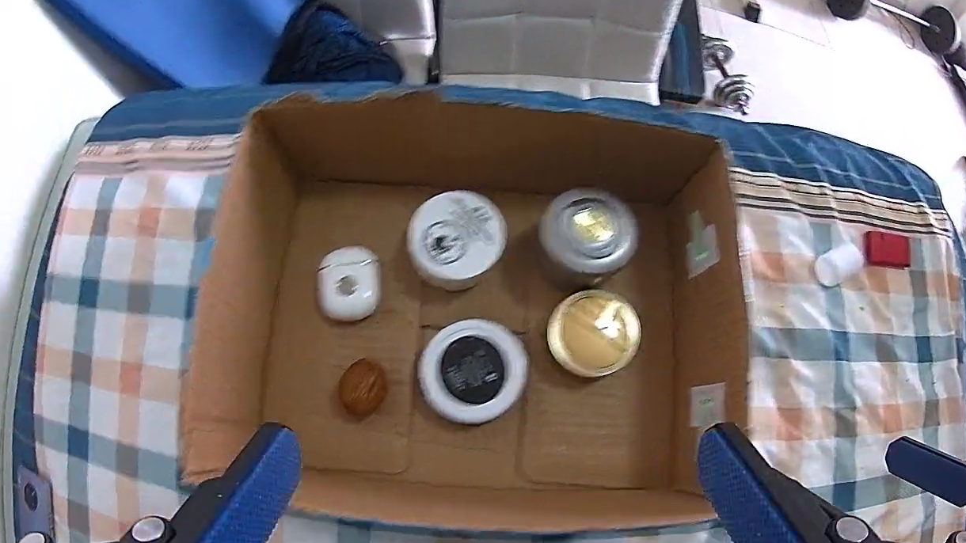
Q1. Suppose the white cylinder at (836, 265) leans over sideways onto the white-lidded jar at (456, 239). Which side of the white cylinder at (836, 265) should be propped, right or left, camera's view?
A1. Left

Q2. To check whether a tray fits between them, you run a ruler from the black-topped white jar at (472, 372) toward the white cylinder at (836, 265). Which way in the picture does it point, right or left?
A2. Right

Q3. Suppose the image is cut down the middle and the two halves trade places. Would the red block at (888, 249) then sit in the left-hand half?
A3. Yes

